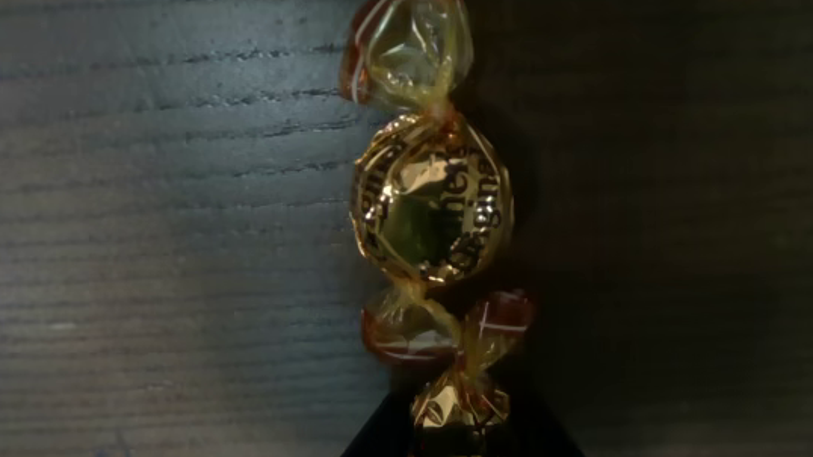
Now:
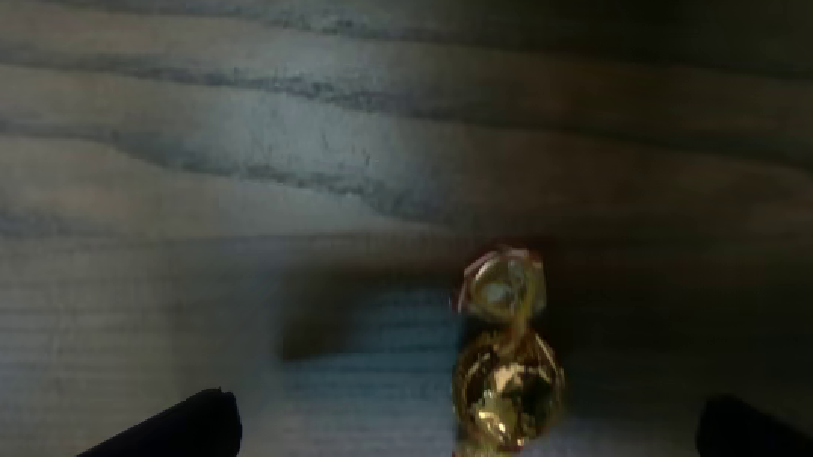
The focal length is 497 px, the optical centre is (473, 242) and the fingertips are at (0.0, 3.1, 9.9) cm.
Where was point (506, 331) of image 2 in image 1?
[420, 114]
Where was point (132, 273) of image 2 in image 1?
out of view
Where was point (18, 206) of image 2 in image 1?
out of view
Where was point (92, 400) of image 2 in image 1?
out of view
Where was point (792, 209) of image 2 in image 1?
out of view
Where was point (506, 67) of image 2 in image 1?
out of view
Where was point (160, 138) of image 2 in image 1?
out of view
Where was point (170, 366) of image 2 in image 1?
out of view
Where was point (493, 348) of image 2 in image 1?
[399, 136]
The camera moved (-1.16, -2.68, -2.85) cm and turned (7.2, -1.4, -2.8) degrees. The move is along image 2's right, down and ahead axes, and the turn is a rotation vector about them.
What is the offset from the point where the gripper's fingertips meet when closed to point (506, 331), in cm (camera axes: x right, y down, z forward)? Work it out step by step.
Same point in image 1: (420, 114)
Lens distortion: small
Corrected for the turn = (420, 114) rotated by (-7.2, 1.4, 2.8) degrees = (438, 177)
Disparity in y = 177 − 331 = -154 px
Pixels from centre = 177 − 242 = -65 px
Depth = (focal length × move down − pixels from centre × move ahead) ÷ disparity = (497 × (-2.68) − (-65) × (-2.85)) ÷ (-154) = (-1331.96 − 185.25) ÷ (-154) = -1517.21 ÷ (-154) = 9.9 cm
Right of the camera = (x − centre x) × depth ÷ focal length = (506 − 473) × 9.9 ÷ 497 = 0.7 cm
Down from the camera = (y − centre y) × depth ÷ focal length = (331 − 242) × 9.9 ÷ 497 = 1.8 cm
Offset = (right, down, depth) − fingertips = (0.7, 1.8, 9.9) − (0.0, 3.1, 9.9) = (0.7, -1.3, 0.0) cm
If I closed now, would that point be between the fingertips? maybe
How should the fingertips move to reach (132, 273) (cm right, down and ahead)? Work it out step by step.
Same point in image 1: out of view, so can't triangulate
Depth by eye ≈ 10.4 cm
Right of the camera = (x − centre x) × depth ÷ focal length = (132 − 473) × 10.4 ÷ 497 = -7.1 cm
Down from the camera = (y − centre y) × depth ÷ focal length = (273 − 242) × 10.4 ÷ 497 = 0.6 cm
Offset = (right, down, depth) − fingertips = (-7.1, 0.6, 10.4) − (0.0, 3.1, 9.9) = (-7.1, -2.5, 0.5) cm
If I closed now, would that point be between the fingertips? no
